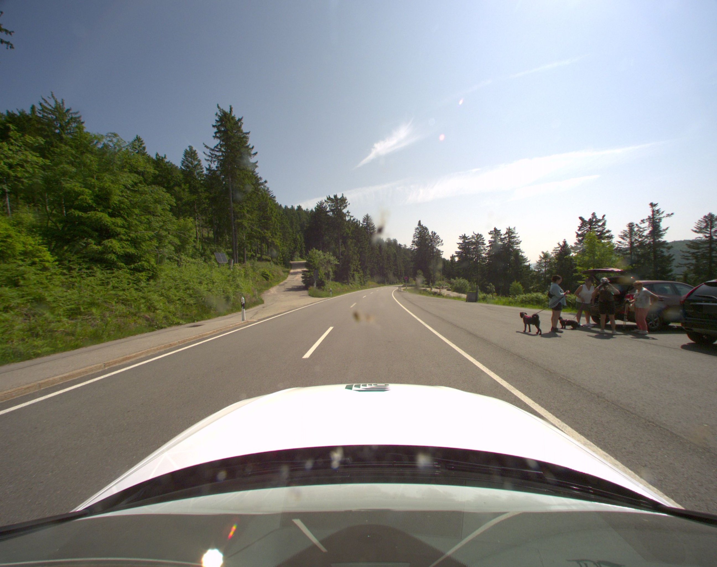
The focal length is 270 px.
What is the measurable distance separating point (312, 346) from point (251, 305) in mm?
15551

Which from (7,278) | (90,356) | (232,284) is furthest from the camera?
(232,284)

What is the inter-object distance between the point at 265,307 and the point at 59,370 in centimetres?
1533

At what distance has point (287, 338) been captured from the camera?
25.6ft

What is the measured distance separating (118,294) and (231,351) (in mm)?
8014

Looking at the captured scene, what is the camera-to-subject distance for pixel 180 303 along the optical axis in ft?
40.0

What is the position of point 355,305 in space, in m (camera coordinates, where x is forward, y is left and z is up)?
(19.03, 0.55, -1.65)

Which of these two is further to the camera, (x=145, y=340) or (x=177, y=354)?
(x=145, y=340)

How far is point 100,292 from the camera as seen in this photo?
953cm

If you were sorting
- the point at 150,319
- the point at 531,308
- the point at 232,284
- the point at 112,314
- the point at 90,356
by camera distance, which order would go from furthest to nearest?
1. the point at 232,284
2. the point at 531,308
3. the point at 150,319
4. the point at 112,314
5. the point at 90,356

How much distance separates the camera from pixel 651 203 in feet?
173

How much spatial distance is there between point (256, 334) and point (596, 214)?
271ft

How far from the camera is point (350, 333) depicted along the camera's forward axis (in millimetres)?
8278

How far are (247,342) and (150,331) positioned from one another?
551cm

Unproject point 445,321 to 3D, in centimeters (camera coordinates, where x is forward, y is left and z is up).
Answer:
(1053, -323, -152)

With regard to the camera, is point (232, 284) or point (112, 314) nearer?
point (112, 314)

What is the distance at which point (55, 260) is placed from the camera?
30.2 ft

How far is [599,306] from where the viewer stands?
8.22 m

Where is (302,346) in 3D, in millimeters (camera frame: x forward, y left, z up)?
(6634, 1514, -1565)

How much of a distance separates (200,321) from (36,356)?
6303 millimetres

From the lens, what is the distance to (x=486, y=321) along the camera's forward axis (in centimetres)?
1066

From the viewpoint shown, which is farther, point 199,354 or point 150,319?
point 150,319

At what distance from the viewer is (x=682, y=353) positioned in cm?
572
